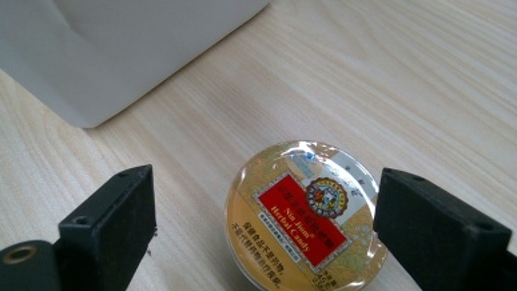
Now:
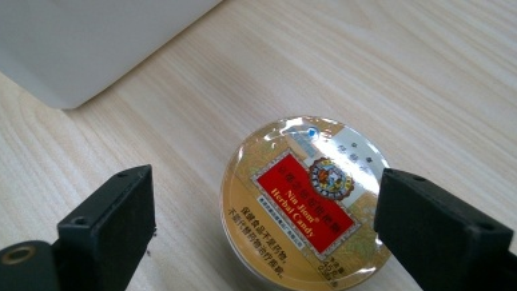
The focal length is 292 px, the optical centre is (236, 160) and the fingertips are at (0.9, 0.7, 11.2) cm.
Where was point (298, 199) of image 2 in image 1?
[296, 216]
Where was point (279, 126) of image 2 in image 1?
[280, 148]
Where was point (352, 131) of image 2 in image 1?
[345, 155]
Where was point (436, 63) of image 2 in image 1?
[426, 93]
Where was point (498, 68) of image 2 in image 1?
[485, 99]
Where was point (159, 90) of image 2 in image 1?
[171, 112]
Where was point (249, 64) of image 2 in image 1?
[254, 91]
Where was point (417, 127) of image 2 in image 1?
[409, 152]
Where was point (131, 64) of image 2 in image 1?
[147, 88]
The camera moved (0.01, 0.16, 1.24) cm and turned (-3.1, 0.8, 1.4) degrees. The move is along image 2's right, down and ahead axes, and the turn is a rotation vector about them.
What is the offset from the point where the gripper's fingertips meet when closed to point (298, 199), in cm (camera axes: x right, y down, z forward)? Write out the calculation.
Match in image 1: (296, 216)
Lens distortion: small
Without the rotation = (296, 216) rotated by (3.1, -0.8, -1.4) degrees = (292, 198)
Shift in x = 292 − 298 = -6 px, too small to triangulate
Depth by eye ≈ 10.7 cm
Right of the camera = (x − centre x) × depth / focal length = (298 − 236) × 10.7 / 292 = 2.3 cm
Down from the camera = (y − centre y) × depth / focal length = (199 − 160) × 10.7 / 292 = 1.4 cm
Offset = (right, down, depth) − fingertips = (2.3, 1.4, 10.7) − (0.9, 0.7, 11.2) = (1.4, 0.7, -0.5) cm
Would closing now pinch that exact spot? yes
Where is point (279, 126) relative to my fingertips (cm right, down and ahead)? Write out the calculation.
Match in image 1: (280, 148)
Lens distortion: small
Without the rotation = (280, 148) rotated by (3.1, -0.8, -1.4) degrees = (275, 131)
Shift in y = 131 − 126 = 5 px, too small to triangulate
Depth by eye ≈ 11.8 cm
Right of the camera = (x − centre x) × depth / focal length = (279 − 236) × 11.8 / 292 = 1.7 cm
Down from the camera = (y − centre y) × depth / focal length = (126 − 160) × 11.8 / 292 = -1.4 cm
Offset = (right, down, depth) − fingertips = (1.7, -1.4, 11.8) − (0.9, 0.7, 11.2) = (0.8, -2.1, 0.6) cm
Would closing now pinch that exact spot? maybe
